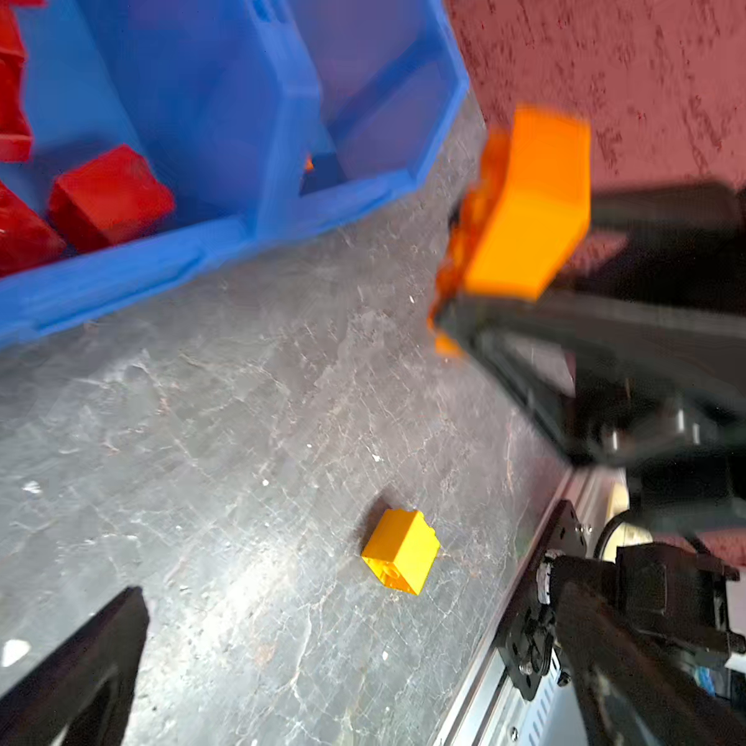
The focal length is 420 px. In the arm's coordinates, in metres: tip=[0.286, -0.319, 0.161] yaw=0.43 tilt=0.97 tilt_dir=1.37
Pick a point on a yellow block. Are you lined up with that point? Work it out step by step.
Yellow block: at (400, 552)
Going straight down, the gripper lands at: (147, 548)
Error right in the picture: about 0.148 m
Error up in the picture: about -0.013 m
Picture right, in the arm's axes = (cos(yaw), sin(yaw)) = (cos(0.43), sin(0.43)) = (0.909, 0.417)
Picture up, in the arm's axes = (-sin(yaw), cos(yaw)) = (-0.417, 0.909)
Move = error right * picture right + error up * picture up = 0.148 * (0.909, 0.417) + (-0.013) * (-0.417, 0.909) = (0.140, 0.050) m
New position = tip + move = (0.286, -0.319) + (0.140, 0.050) = (0.426, -0.269) m
Distance to move = sqrt(0.140^2 + 0.050^2) = 0.149 m
Lined up (within 0.02 m)? 0.149 >= 0.02, so no
